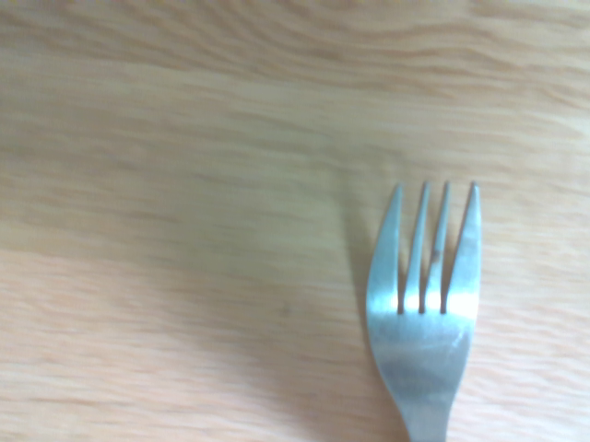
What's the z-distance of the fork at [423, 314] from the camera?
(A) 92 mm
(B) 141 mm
B
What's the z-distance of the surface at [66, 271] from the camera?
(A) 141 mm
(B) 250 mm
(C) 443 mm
A
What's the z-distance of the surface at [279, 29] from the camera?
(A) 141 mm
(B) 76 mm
A
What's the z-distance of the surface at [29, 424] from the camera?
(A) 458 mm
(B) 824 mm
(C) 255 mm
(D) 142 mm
D
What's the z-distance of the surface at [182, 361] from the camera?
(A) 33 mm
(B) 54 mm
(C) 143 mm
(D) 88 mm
C
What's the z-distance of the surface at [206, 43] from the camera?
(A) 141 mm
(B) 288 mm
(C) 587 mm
A
